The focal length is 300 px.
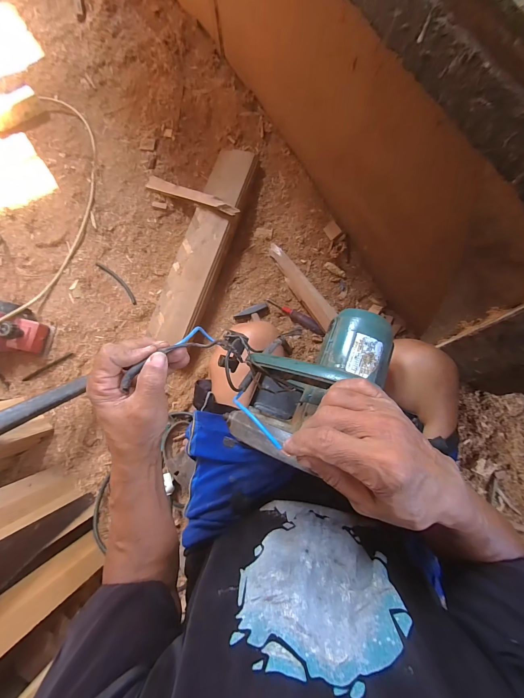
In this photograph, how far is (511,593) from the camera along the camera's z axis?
28.3cm

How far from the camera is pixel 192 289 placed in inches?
30.38

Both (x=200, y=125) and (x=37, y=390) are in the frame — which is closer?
(x=37, y=390)

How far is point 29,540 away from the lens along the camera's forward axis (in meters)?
0.56

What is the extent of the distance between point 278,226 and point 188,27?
72.9 centimetres

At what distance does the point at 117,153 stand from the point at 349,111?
28.23 inches

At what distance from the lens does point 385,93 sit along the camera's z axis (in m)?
0.48

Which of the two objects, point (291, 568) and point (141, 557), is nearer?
point (291, 568)

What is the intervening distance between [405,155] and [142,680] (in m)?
0.73

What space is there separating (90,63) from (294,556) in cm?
153.9

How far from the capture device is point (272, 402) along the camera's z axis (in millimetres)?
464

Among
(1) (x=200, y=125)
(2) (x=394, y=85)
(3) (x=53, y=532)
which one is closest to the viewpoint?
(2) (x=394, y=85)

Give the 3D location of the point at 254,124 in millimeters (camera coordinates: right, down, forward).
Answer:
(-20, -654, 869)

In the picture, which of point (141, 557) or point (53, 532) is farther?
point (53, 532)

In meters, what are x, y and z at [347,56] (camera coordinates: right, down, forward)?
(0.146, -0.500, 0.511)

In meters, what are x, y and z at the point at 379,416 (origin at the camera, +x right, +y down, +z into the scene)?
(0.089, 0.051, 0.228)

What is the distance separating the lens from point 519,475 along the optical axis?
68.8 cm

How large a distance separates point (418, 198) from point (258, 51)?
0.60m

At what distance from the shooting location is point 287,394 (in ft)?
1.55

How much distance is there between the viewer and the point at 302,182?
2.762 ft

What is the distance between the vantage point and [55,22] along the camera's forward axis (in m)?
1.06

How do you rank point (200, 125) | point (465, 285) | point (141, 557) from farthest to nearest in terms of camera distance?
point (200, 125) > point (465, 285) > point (141, 557)

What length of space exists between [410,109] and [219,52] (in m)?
0.80
